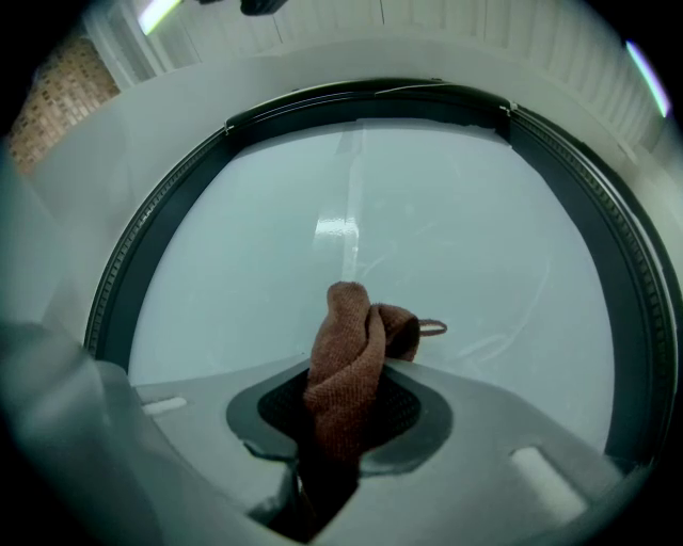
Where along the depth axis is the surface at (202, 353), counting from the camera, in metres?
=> 0.130 metres
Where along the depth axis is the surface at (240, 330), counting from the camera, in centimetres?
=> 13.6 centimetres
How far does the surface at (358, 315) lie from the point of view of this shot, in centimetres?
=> 8.6 centimetres
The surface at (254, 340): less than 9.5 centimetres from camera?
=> No
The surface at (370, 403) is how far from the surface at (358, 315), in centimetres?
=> 4.7 centimetres
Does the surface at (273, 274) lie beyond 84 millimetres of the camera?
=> Yes
